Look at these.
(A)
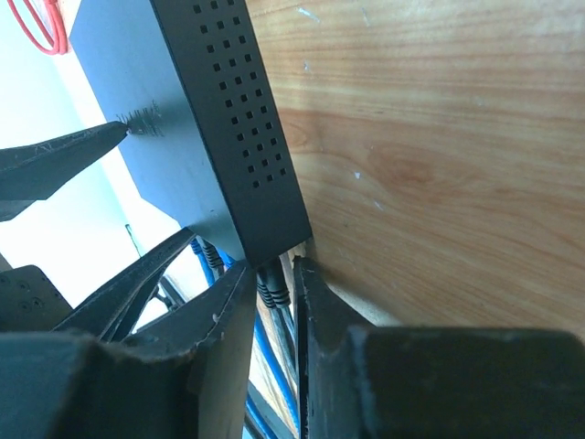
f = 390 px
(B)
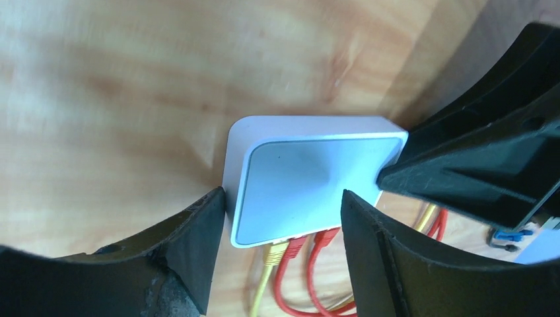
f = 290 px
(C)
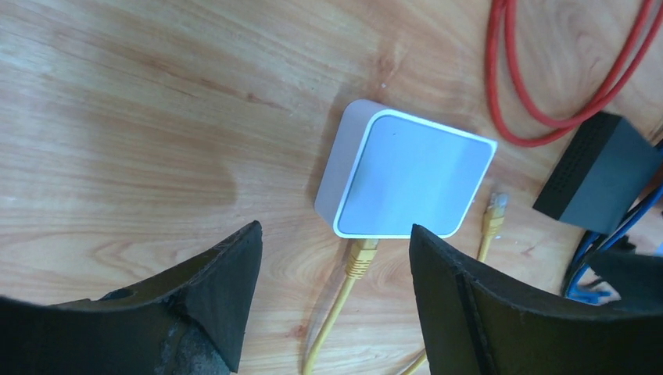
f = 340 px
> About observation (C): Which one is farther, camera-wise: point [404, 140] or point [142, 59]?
point [404, 140]
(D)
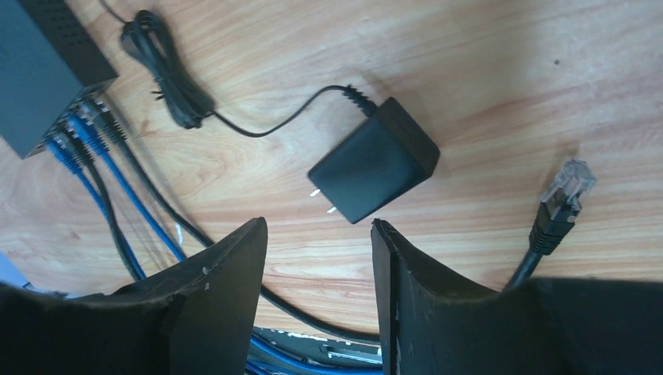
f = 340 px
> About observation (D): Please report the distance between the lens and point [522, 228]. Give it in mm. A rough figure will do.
153
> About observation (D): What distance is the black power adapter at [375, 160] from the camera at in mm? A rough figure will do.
141
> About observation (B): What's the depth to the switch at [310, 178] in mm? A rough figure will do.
149
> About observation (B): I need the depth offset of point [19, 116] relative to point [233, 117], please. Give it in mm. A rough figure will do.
-37
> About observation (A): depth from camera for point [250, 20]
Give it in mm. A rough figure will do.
108
